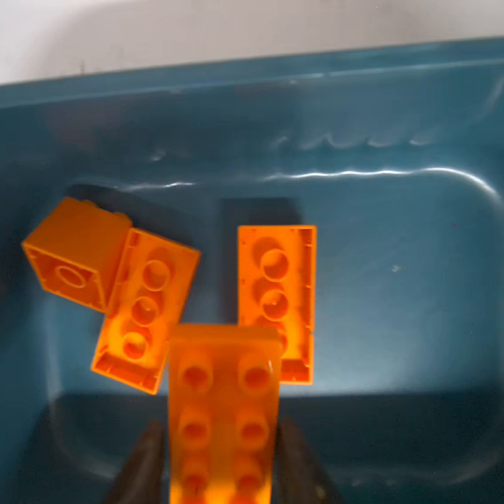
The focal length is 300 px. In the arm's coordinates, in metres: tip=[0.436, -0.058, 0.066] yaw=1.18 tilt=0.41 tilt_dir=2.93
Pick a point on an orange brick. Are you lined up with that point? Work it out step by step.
Orange brick: at (224, 360)
Going straight down, the gripper lands at: (215, 435)
Error right in the image ≈ 0.003 m
Error up in the image ≈ 0.026 m
Image right, in the arm's axes = (cos(yaw), sin(yaw)) = (cos(1.18), sin(1.18)) = (0.381, 0.925)
Image up, in the arm's axes = (-sin(yaw), cos(yaw)) = (-0.925, 0.381)
Move = error right · image right + error up · image up = 0.003 · (0.381, 0.925) + 0.026 · (-0.925, 0.381) = (-0.023, 0.013) m
Goal = tip + move = (0.436, -0.058) + (-0.023, 0.013) = (0.413, -0.045) m
Length of the move = √((-0.023)² + 0.013²) = 0.026 m
Lined up (within 0.02 m)? 0.026 ≥ 0.02, so no
